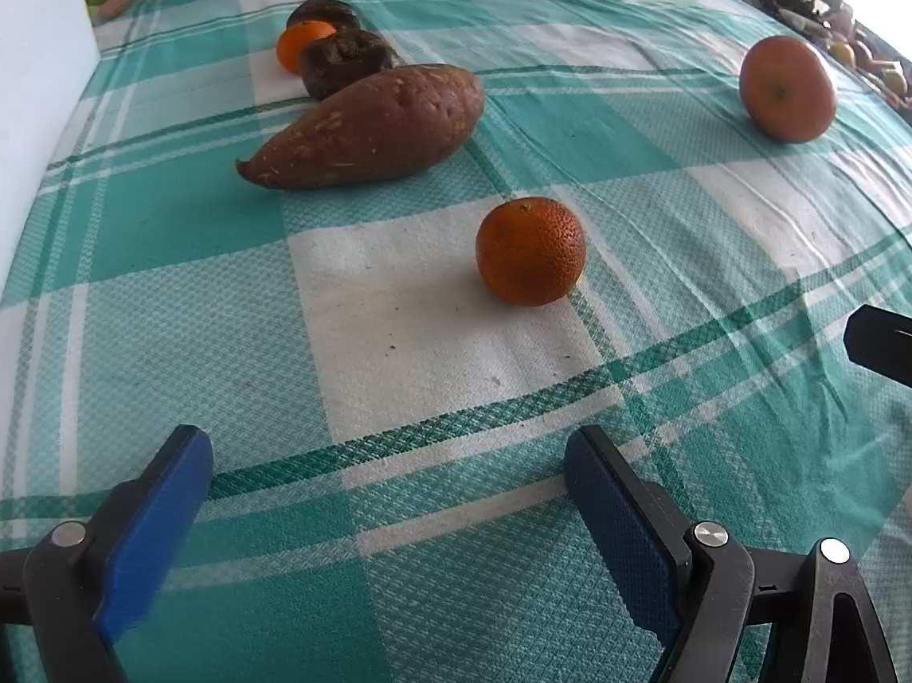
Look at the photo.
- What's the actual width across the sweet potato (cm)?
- 3.6 cm
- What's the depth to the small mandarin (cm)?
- 12.9 cm
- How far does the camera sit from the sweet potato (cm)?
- 15.9 cm
